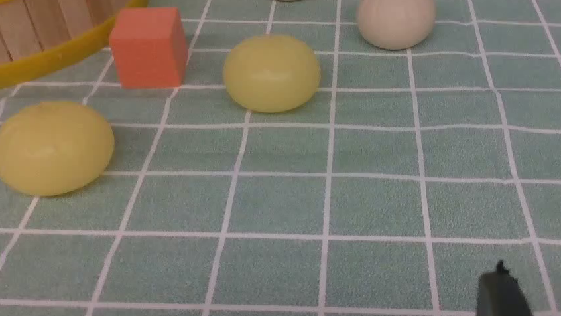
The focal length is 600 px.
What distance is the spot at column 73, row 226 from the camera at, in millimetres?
about 297 mm
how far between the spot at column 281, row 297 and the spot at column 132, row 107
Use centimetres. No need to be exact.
about 16 cm
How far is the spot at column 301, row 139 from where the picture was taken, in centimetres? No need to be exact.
about 33 cm
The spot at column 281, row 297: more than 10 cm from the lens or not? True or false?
true
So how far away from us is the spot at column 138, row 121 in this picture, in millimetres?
about 353 mm
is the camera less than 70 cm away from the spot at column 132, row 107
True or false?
true
